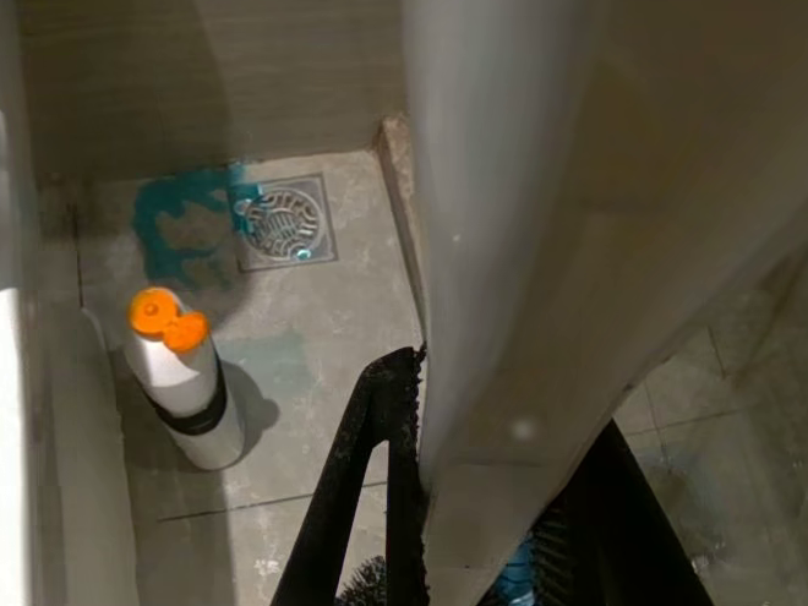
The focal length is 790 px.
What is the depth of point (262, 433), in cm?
75.6
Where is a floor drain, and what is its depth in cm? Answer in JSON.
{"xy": [278, 213], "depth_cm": 82.8}
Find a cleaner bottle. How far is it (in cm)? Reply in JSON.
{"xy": [170, 351], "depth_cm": 51.5}
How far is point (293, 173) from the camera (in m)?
0.843
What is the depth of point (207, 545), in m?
0.721
